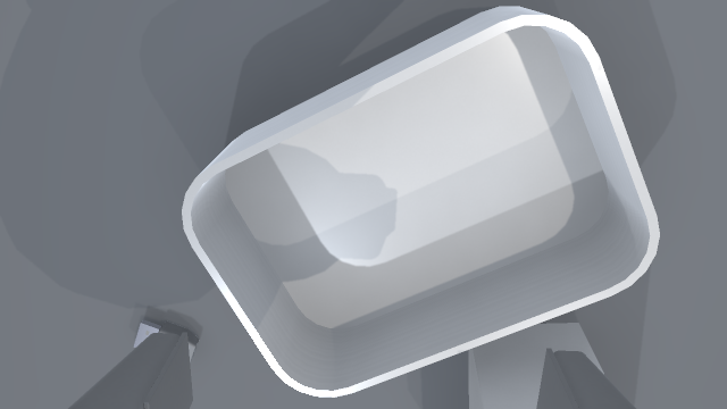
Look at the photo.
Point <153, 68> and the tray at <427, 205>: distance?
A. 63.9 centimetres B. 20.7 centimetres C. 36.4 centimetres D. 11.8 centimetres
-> D
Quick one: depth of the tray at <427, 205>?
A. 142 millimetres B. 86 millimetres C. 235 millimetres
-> C
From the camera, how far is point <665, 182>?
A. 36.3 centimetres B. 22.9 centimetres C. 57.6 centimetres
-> B
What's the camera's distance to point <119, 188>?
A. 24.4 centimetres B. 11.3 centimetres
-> A
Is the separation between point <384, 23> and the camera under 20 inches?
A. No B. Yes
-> B
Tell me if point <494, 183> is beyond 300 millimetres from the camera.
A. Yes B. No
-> B
